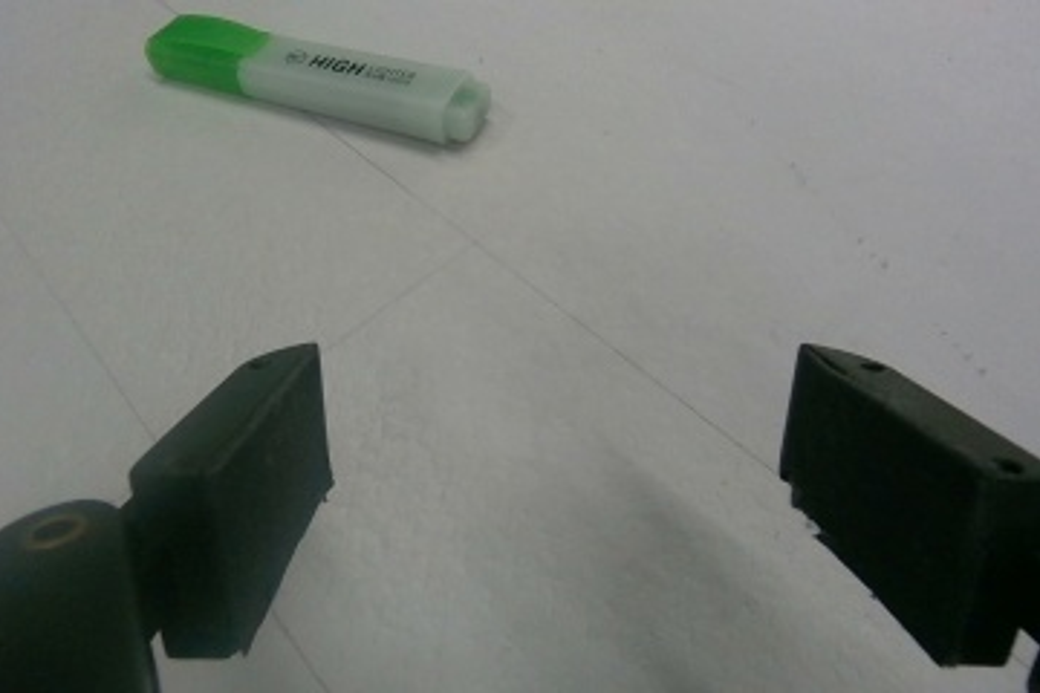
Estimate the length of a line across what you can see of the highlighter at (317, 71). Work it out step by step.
Real size ≈ 2.3 cm
Endpoints: (309, 111), (324, 43)
Size in the image = √((324 - 309)² + (111 - 43)²) = 70 px
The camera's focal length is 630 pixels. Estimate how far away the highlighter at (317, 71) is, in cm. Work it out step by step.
Distance = focal length · real size / size in the image = 630 · 2.3 / 70 = 20.7 cm
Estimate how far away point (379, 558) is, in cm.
12.8
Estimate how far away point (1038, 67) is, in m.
0.214
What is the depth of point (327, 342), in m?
0.158
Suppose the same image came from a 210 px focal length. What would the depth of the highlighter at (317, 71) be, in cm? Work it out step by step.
Distance = focal length · real size / size in the image = 210 · 2.3 / 70 = 6.9 cm
